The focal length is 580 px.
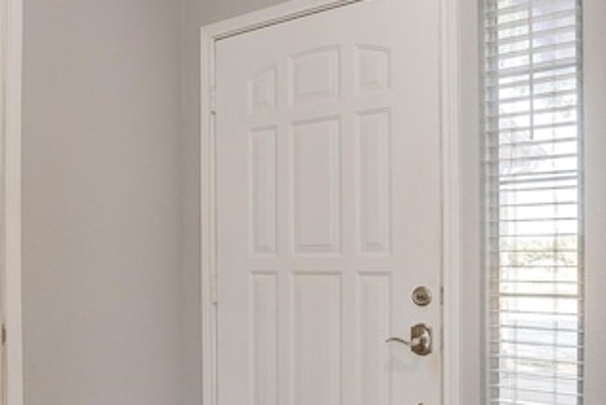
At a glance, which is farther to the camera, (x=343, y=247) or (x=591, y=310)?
(x=343, y=247)

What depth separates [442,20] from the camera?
1.98 meters

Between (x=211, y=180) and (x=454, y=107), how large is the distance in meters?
1.01

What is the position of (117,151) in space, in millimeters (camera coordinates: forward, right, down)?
(2198, -705, -186)

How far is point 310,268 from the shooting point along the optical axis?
2.15m

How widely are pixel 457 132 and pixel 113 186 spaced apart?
1234mm

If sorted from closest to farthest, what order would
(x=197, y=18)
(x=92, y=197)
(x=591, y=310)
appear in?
(x=591, y=310) → (x=92, y=197) → (x=197, y=18)

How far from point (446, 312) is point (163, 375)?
1175mm

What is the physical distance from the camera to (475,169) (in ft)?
6.24

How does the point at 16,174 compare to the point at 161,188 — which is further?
the point at 161,188

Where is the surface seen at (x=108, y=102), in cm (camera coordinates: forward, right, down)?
(218, -73, -37)

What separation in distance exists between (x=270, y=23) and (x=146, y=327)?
1.28 metres

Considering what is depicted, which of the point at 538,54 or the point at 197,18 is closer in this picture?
the point at 538,54

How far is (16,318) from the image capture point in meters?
1.76

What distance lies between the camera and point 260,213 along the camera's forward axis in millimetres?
2288

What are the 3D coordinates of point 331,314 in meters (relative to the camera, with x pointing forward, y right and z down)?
(2.09, 0.10, 0.41)

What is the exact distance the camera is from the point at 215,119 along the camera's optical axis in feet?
7.99

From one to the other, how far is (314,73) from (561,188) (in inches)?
36.7

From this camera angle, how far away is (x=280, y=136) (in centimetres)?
226

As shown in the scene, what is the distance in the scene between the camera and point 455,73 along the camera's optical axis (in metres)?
1.94

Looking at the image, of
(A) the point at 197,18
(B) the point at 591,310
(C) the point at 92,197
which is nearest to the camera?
(B) the point at 591,310

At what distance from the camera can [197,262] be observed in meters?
2.43

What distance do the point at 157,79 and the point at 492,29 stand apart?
1.28m
